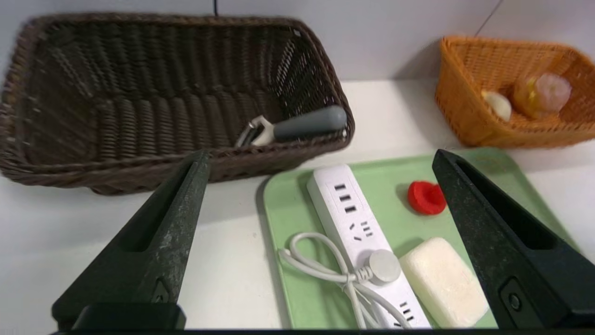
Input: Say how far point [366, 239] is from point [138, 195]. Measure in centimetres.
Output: About 24.6cm
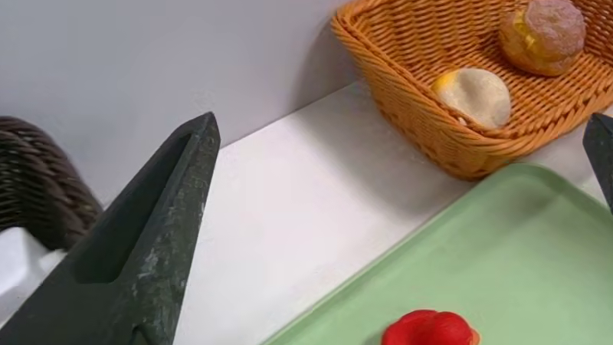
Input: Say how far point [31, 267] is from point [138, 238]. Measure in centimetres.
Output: About 20.3cm
